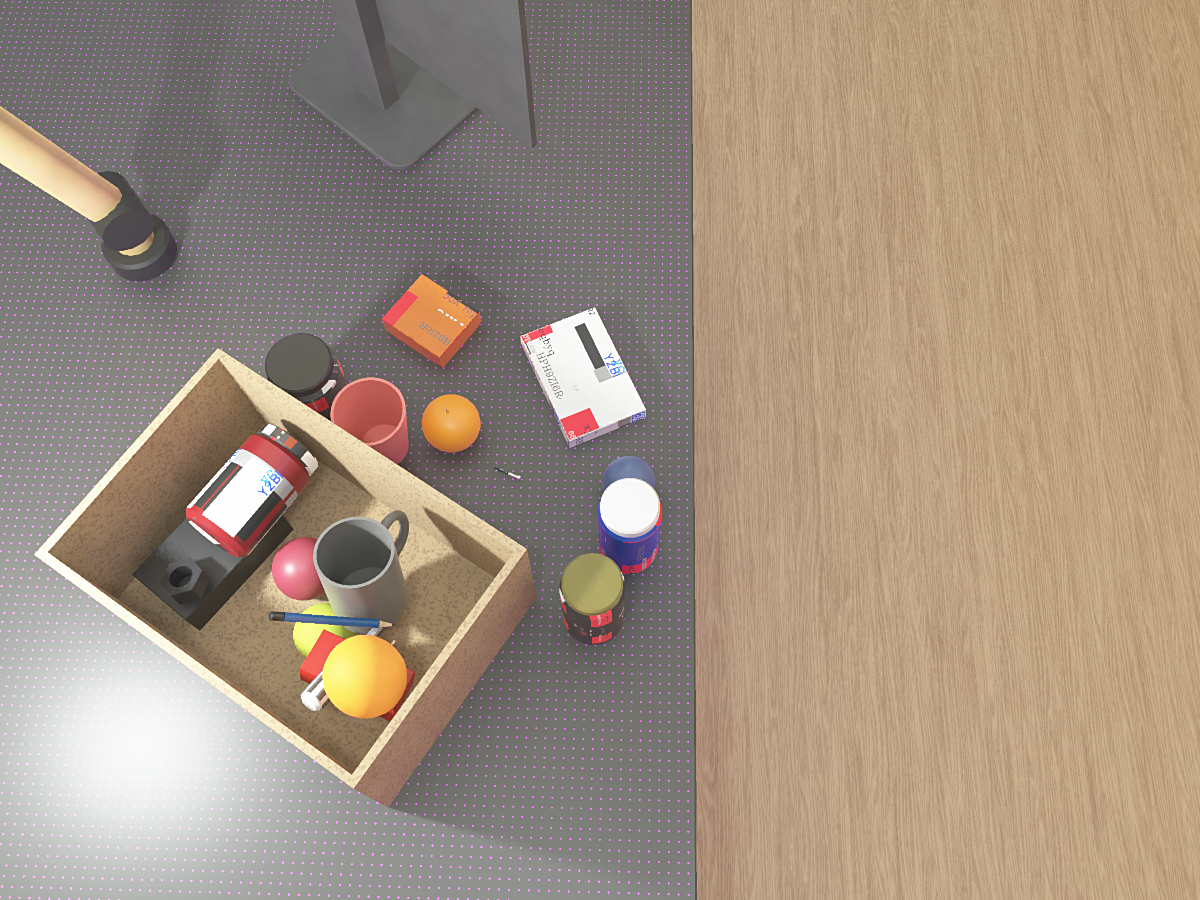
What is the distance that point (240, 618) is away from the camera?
123.1cm

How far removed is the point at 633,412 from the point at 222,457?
17.93 inches

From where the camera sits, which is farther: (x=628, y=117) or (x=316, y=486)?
(x=628, y=117)

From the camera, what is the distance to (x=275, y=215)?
1.427 m

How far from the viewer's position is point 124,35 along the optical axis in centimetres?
153.6

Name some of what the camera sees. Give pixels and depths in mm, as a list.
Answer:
- jar (629,524): 1128 mm
- mug (359,563): 1184 mm

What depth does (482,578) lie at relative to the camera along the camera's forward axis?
1246 mm

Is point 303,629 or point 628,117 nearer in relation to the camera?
point 303,629

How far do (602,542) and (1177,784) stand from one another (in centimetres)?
117.9

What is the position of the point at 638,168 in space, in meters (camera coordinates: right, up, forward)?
(0.048, 0.352, 1.450)

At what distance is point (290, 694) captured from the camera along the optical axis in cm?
120.0

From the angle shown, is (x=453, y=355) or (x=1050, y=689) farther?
(x=1050, y=689)

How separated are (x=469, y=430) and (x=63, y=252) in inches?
22.53

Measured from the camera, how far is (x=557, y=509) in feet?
4.195

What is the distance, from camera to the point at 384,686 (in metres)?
1.032

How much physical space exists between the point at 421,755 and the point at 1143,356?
1571 millimetres

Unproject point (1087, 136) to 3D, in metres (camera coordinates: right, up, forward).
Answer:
(0.962, 0.619, 2.290)

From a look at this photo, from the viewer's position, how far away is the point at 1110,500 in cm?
200.0
